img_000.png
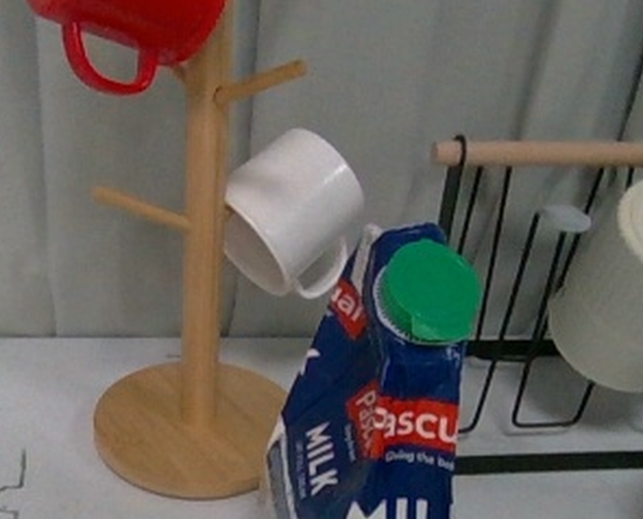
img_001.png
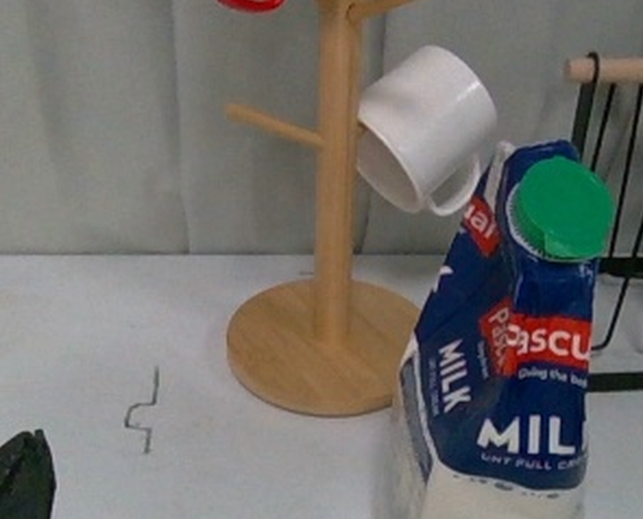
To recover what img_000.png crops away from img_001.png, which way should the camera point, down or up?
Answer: down
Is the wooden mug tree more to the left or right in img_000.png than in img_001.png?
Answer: left
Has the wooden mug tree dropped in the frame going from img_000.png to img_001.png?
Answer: no
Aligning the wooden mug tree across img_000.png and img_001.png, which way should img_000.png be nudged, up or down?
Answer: up
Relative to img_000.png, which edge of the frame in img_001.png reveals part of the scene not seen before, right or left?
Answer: left
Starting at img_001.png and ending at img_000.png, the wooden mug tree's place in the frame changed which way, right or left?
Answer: left
